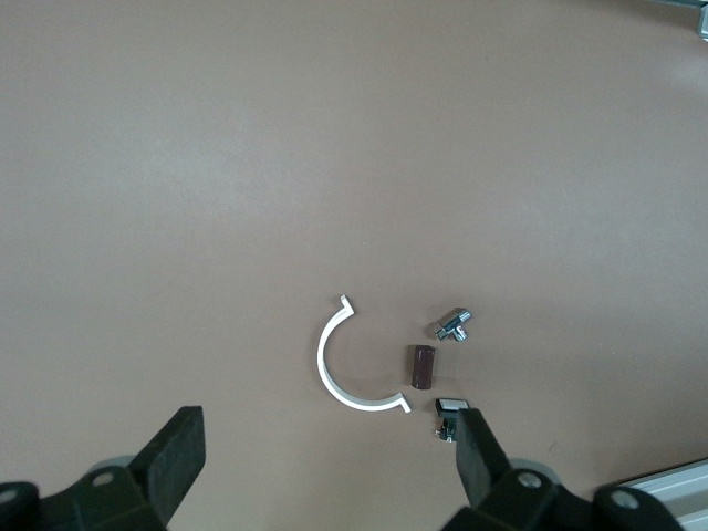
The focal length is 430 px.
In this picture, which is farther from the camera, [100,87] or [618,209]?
[618,209]

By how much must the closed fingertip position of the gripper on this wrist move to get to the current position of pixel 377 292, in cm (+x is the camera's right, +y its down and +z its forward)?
(4.1, -2.9, 48.1)

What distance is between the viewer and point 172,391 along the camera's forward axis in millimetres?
650

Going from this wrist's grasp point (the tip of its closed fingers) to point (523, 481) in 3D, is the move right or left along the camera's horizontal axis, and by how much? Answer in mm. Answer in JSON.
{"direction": "right", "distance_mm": 51}

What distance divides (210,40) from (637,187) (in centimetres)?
66.4

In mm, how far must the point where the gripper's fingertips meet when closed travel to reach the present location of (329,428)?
532

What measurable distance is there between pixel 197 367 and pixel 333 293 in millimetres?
236

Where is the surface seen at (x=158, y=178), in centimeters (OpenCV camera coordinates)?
(-28.8, -13.3, 61.9)

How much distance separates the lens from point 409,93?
61.9cm

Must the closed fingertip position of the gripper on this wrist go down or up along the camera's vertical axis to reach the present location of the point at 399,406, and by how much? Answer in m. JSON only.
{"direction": "down", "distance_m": 0.149}

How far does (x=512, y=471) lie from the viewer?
0.370ft

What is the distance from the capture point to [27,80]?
23.61 inches

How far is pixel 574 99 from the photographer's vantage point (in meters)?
0.63

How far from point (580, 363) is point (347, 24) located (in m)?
0.62

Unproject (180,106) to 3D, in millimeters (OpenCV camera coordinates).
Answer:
(-253, -234, 610)

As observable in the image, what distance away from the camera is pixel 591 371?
668mm

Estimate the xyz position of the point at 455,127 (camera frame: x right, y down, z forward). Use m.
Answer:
(0.143, -0.208, 0.626)

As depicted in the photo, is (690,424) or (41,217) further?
(690,424)

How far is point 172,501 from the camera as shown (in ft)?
0.40

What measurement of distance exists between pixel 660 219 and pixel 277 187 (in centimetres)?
58.3

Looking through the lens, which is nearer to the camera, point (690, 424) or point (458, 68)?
point (458, 68)

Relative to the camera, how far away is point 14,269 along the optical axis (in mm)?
624

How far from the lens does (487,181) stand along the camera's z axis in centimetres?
63.5

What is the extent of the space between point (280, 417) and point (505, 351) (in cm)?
36.1

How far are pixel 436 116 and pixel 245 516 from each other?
68.1 centimetres
